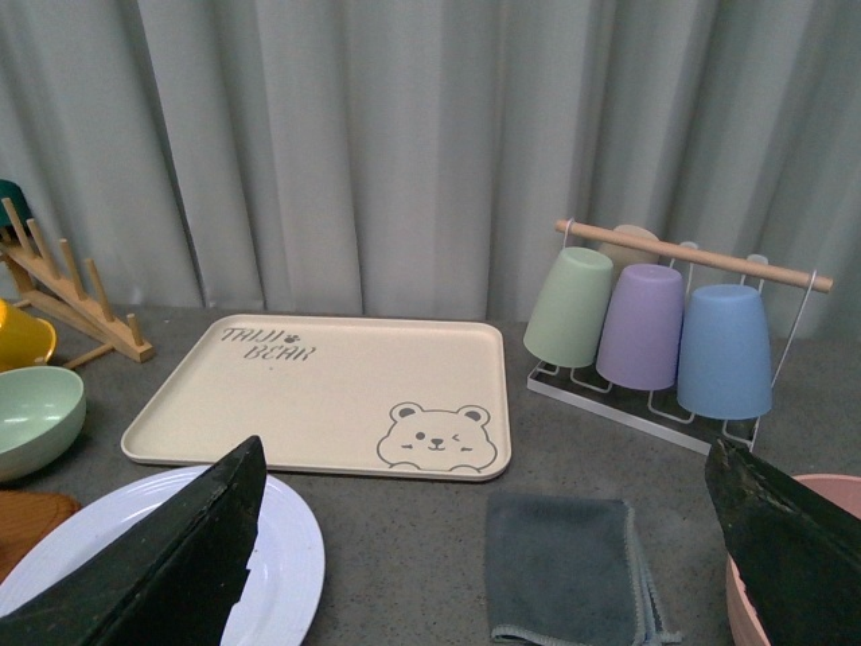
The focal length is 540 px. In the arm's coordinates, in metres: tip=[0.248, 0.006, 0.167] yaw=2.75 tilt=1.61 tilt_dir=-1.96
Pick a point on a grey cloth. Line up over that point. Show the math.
Grey cloth: at (565, 568)
Going straight down, the gripper lands: below the image
Error right in the image ≈ 0.087 m
Error up in the image ≈ 0.193 m
Image right, in the arm's axes = (cos(yaw), sin(yaw)) = (cos(2.75), sin(2.75)) = (-0.924, 0.382)
Image up, in the arm's axes = (-sin(yaw), cos(yaw)) = (-0.382, -0.924)
Move = error right × image right + error up × image up = 0.087 × (-0.924, 0.382) + 0.193 × (-0.382, -0.924) = (-0.154, -0.145) m
Goal = tip + move = (0.248, 0.006) + (-0.154, -0.145) = (0.094, -0.139) m
Length of the move = √((-0.154)² + (-0.145)²) = 0.212 m
Lined up before moving (within 0.02 m)? 0.212 ≥ 0.02, so no
